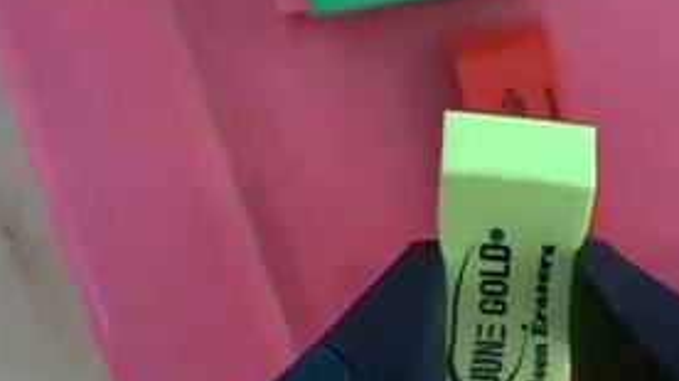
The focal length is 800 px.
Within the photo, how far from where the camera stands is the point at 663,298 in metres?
0.08

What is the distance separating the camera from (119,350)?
0.17m

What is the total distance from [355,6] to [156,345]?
77 millimetres

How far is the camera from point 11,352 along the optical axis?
0.545ft

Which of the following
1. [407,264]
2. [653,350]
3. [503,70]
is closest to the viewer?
[653,350]

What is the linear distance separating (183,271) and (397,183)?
46 mm

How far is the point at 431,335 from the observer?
0.257ft

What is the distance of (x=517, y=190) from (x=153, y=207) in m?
0.09

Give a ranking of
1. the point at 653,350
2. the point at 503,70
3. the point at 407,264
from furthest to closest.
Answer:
the point at 503,70 → the point at 407,264 → the point at 653,350

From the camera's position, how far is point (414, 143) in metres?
0.16

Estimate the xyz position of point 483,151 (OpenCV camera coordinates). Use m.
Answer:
(0.018, -0.005, 0.099)

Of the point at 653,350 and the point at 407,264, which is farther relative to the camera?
the point at 407,264

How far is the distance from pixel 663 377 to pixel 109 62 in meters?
0.12

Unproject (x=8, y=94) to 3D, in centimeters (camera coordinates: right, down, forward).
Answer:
(-6.3, -1.9, 16.3)

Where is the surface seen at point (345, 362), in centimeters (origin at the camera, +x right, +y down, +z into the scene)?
(0.1, 1.5, 7.2)

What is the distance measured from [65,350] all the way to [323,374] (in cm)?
11.0

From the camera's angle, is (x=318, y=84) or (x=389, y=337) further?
(x=318, y=84)

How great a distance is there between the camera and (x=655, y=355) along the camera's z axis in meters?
0.07

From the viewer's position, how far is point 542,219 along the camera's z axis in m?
0.10

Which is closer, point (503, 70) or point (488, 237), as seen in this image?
point (488, 237)

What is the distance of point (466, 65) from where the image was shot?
0.505ft

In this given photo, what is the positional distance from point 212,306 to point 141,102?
0.04 m

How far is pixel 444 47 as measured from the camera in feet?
0.52
